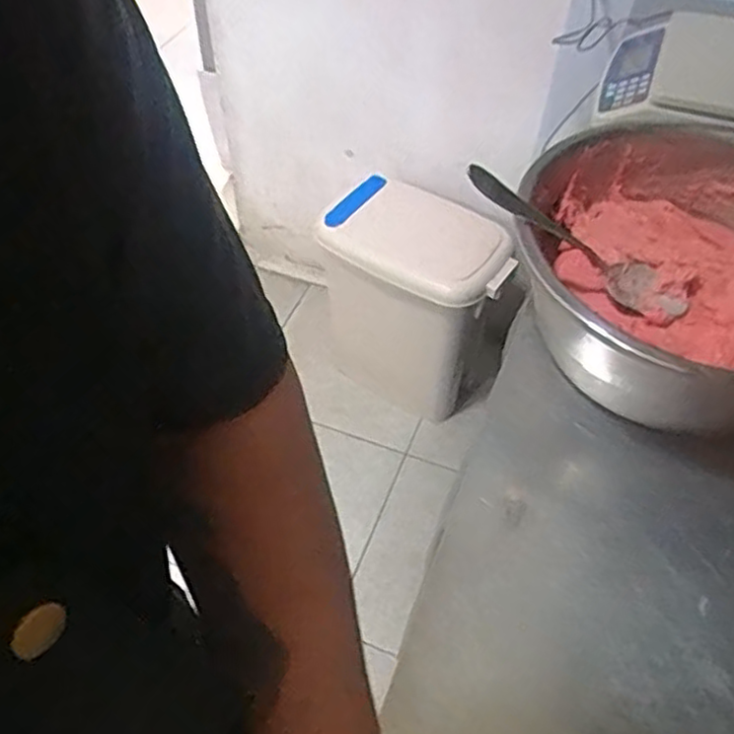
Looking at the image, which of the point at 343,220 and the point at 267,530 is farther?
the point at 343,220

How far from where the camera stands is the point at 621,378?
19.68 inches

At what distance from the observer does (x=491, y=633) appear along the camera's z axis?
0.455 m

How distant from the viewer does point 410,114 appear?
1.343 metres

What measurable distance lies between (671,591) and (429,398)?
3.178 feet

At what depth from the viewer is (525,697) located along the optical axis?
0.432 metres

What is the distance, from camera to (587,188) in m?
0.624

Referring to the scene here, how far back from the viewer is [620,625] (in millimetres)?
462

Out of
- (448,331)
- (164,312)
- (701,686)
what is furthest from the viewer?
(448,331)

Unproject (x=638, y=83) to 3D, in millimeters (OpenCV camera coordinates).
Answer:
(305, -318, 800)

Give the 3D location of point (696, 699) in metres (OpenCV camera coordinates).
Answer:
(0.201, 0.203, 0.436)

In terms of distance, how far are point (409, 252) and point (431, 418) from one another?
39.1 cm

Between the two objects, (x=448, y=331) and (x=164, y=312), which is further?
(x=448, y=331)

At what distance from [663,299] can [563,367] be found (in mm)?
94

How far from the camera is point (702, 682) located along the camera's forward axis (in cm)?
44.3

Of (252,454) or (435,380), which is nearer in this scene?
(252,454)

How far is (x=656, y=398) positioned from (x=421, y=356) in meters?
0.861

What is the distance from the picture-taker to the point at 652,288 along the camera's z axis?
56.6 cm

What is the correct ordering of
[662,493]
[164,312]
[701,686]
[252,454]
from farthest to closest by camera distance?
[662,493], [701,686], [252,454], [164,312]

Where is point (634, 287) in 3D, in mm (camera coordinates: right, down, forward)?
(210, -62, 560)

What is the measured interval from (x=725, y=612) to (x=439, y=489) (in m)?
0.956

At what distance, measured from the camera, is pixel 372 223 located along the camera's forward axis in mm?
1331

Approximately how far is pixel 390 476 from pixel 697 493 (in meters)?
0.942
